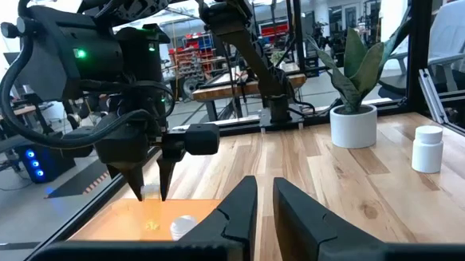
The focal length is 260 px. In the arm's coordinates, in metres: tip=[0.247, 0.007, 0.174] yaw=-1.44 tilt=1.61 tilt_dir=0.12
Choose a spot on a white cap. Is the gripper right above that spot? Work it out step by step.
White cap: pixel (428, 132)
Spot straight below the gripper: below the image
Offset right in the image ~ 0.267 m
Offset up in the image ~ 0.291 m
Image right, in the arm's axes = (cos(yaw), sin(yaw)) = (cos(-1.44), sin(-1.44)) = (0.130, -0.991)
Image up, in the arm's axes = (-sin(yaw), cos(yaw)) = (0.991, 0.130)
Move = offset right * image right + offset up * image up = 0.267 * (0.130, -0.991) + 0.291 * (0.991, 0.130) = (0.323, -0.227) m
Goal = tip + move = (0.247, 0.007) + (0.323, -0.227) = (0.570, -0.220) m
Length of the move = sqrt(0.323**2 + (-0.227)**2) = 0.395 m
Lined up (within 0.02 m)? 0.395 >= 0.02, so no
